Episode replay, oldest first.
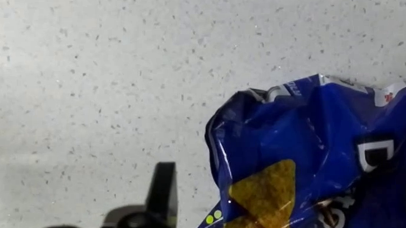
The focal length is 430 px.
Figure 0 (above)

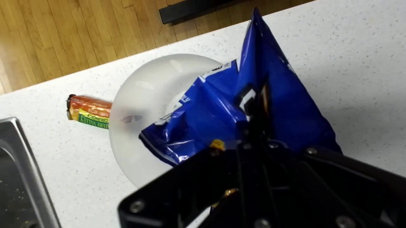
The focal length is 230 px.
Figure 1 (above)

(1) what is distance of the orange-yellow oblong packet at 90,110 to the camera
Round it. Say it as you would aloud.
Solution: Thirty-seven centimetres.
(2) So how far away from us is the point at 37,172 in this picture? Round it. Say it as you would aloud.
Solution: Forty-three centimetres.
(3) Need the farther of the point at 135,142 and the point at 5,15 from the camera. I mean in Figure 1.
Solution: The point at 5,15.
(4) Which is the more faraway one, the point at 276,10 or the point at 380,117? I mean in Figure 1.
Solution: The point at 276,10.
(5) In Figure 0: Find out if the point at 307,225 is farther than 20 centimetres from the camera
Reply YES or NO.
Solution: YES.
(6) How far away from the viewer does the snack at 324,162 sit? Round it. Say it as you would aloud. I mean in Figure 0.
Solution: Twenty-four centimetres.
